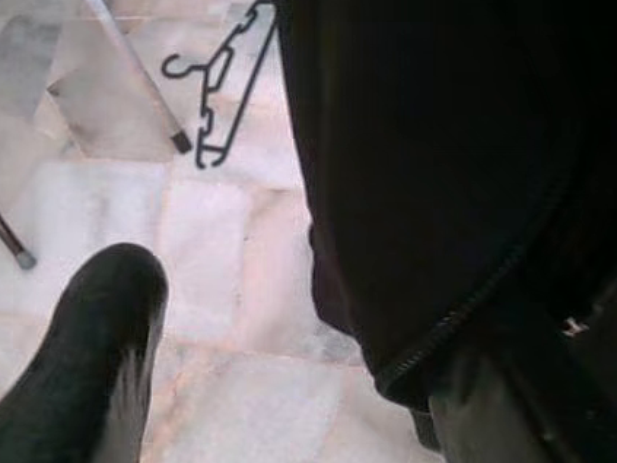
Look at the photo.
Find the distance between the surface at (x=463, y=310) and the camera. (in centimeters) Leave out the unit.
8.2

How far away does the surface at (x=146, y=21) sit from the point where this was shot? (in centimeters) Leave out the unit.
103.9

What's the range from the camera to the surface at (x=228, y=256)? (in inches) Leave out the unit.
32.4

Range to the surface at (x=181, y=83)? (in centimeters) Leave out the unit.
95.8

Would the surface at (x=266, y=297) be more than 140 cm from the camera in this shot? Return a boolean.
False

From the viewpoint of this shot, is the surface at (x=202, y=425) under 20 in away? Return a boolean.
False

